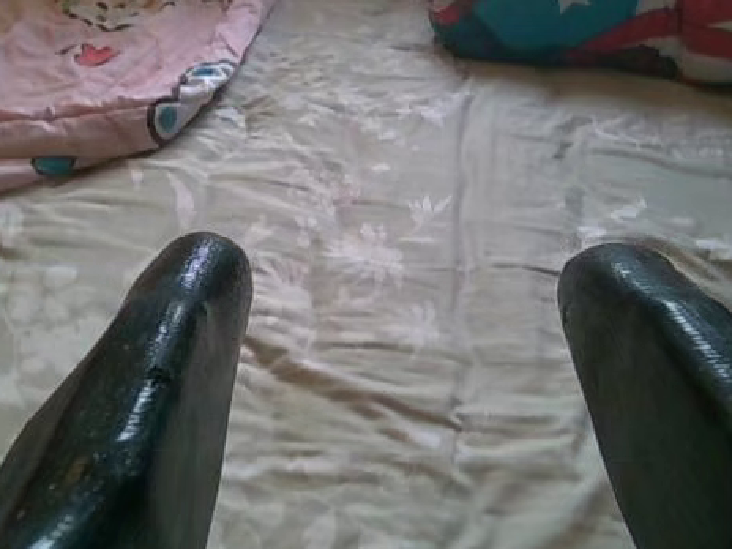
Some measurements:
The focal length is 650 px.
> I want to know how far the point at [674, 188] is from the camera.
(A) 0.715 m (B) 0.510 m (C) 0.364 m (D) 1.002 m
(A) 0.715 m
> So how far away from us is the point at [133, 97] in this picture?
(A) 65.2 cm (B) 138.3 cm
(A) 65.2 cm
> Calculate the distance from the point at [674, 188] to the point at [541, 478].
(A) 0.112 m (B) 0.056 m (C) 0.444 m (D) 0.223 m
(C) 0.444 m
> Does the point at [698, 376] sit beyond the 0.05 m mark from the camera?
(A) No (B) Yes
(B) Yes
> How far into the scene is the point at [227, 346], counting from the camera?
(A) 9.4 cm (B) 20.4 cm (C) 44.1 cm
(A) 9.4 cm
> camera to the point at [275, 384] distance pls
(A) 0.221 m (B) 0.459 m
(B) 0.459 m
